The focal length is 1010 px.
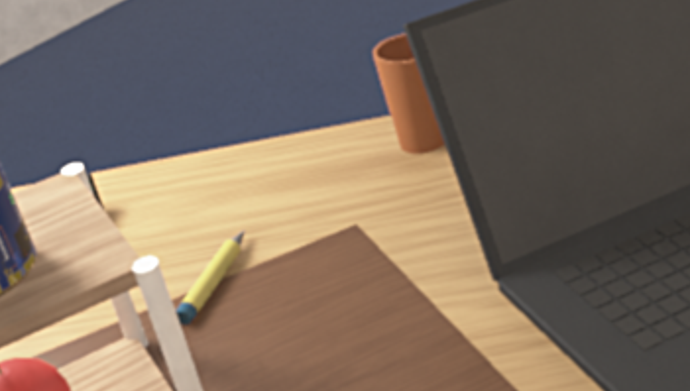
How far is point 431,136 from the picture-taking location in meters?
0.988

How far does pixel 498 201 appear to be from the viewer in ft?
2.580

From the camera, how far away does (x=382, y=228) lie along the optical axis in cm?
89.8

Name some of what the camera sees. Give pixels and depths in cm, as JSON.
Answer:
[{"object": "marker", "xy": [209, 279], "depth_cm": 85.3}]

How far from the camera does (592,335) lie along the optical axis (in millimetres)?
711

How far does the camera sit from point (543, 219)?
79.6cm
